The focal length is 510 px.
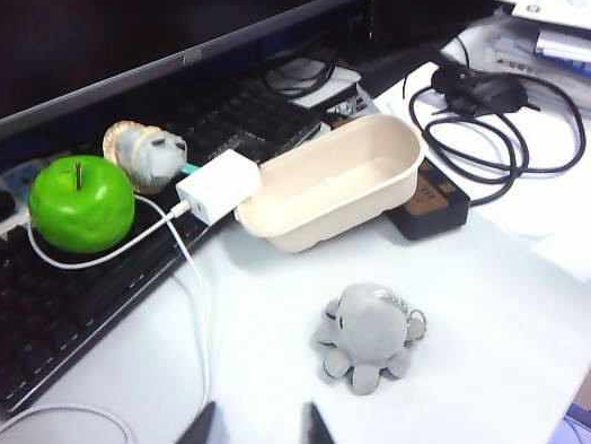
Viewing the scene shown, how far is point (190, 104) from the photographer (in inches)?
24.28

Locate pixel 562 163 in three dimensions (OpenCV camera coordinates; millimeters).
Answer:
(317, -70, 600)

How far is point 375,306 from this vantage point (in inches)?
15.11

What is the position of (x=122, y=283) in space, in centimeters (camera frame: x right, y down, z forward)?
(-14.7, 5.1, 44.2)

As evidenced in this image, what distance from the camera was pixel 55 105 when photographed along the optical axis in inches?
17.55

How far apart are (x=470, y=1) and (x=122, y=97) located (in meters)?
0.571

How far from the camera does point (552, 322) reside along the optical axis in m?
0.437

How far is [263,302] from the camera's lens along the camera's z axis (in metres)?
0.461

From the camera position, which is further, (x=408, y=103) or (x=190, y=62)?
(x=408, y=103)

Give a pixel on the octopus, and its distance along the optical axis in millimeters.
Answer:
(369, 333), 386 millimeters

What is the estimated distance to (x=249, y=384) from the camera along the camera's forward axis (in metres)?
0.403

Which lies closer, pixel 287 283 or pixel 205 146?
pixel 287 283

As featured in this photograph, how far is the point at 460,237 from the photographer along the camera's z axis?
1.682ft

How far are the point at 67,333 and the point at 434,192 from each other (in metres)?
0.353

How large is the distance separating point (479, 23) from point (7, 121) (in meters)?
0.687

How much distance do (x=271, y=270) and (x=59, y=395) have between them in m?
0.198

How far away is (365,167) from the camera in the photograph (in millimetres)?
544

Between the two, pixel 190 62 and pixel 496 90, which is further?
pixel 496 90
